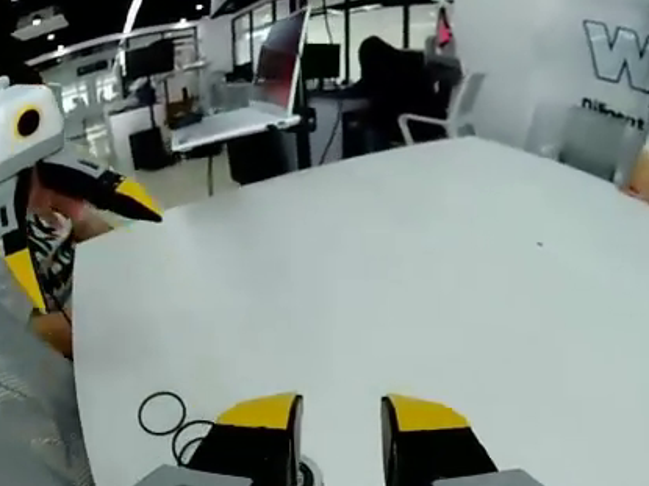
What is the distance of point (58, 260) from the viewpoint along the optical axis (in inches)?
19.62

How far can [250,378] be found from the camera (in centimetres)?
25.7

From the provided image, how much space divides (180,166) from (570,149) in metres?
3.610

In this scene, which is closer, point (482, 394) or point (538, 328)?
point (482, 394)

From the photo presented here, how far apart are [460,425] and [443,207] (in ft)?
1.643

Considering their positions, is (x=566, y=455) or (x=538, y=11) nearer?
(x=566, y=455)

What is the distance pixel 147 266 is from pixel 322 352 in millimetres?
270

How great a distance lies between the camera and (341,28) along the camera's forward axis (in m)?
3.531

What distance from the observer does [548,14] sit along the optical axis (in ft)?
4.878

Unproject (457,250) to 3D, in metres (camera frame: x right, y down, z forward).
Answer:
(0.178, 0.012, 0.419)

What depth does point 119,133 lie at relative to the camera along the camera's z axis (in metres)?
3.028

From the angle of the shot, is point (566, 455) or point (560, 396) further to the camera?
point (560, 396)

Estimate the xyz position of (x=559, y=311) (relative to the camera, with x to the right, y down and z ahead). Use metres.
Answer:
(0.262, 0.081, 0.300)

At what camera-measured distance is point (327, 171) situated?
0.698 m

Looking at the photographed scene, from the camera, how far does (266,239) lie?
454 mm

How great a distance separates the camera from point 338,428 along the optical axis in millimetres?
215

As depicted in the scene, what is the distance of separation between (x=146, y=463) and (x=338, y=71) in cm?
298.7
